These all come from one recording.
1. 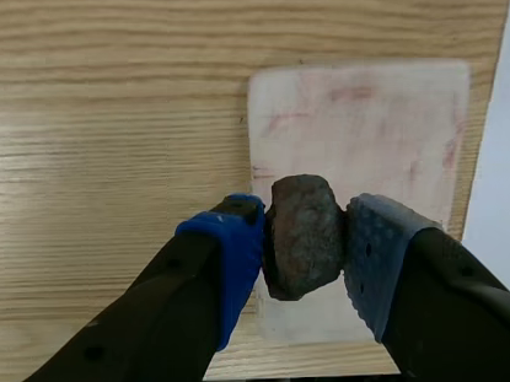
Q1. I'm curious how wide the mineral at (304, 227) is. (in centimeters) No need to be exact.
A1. Roughly 2 centimetres

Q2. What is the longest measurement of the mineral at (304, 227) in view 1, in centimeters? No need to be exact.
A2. Roughly 3 centimetres

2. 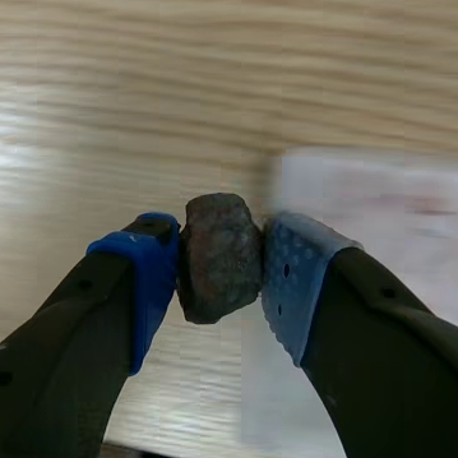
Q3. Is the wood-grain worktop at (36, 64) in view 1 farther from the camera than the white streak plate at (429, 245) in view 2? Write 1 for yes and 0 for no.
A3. 1

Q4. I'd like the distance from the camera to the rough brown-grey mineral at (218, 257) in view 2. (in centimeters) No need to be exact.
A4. Roughly 13 centimetres

